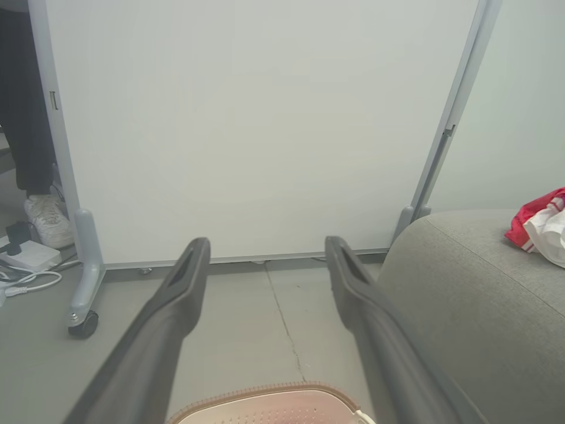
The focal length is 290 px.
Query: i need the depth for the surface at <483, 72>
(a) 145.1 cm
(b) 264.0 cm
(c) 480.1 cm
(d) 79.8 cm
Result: (d)
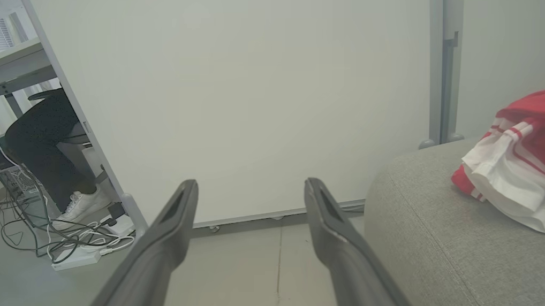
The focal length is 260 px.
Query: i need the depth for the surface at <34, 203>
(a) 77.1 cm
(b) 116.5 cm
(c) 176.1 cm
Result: (b)
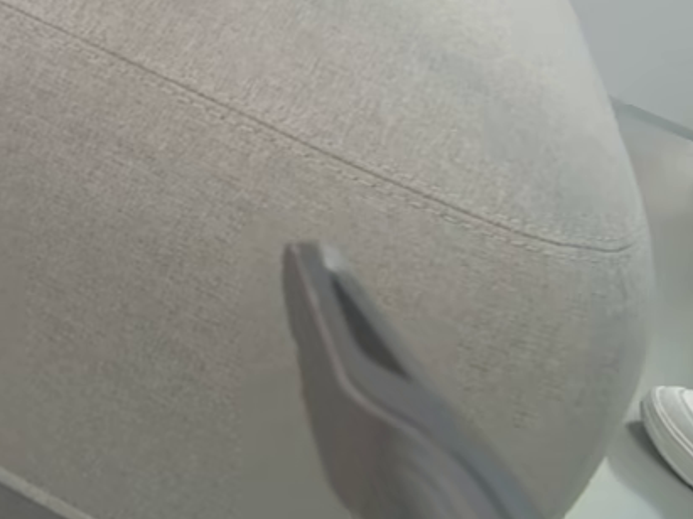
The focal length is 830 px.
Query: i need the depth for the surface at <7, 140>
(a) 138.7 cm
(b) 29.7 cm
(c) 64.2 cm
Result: (b)
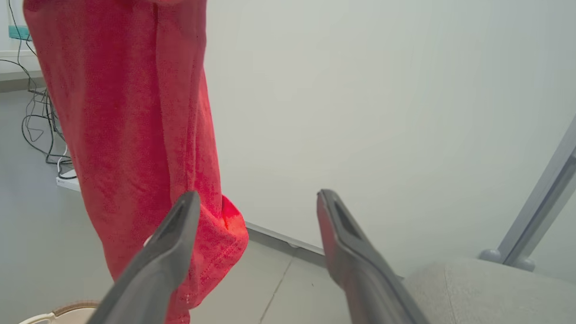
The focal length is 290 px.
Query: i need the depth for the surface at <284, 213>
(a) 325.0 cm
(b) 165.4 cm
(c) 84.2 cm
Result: (c)
